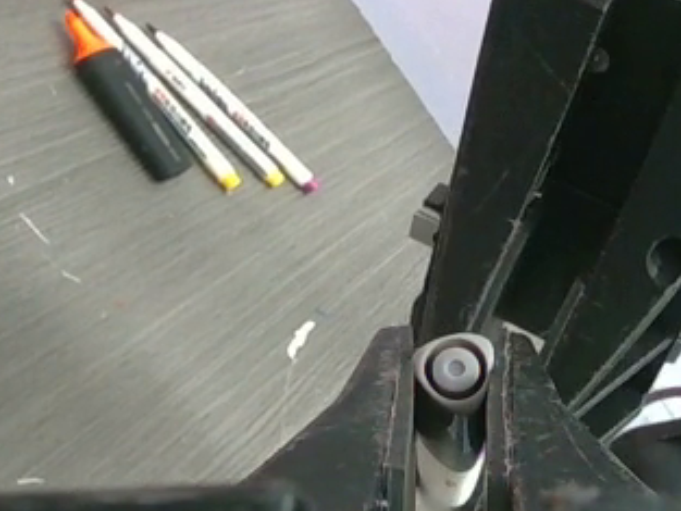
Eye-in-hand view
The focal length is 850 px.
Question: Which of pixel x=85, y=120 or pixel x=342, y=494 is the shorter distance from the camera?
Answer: pixel x=342, y=494

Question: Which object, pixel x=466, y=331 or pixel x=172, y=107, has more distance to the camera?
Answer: pixel x=172, y=107

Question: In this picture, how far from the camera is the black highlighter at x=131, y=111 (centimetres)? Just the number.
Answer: 45.8

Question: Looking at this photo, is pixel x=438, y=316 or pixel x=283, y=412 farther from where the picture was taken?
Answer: pixel x=283, y=412

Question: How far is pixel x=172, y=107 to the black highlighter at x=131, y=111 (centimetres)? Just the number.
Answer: 3.0

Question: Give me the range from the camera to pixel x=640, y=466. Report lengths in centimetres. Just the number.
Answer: 43.5

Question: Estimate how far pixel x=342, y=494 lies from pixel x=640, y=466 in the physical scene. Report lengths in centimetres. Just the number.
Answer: 39.9

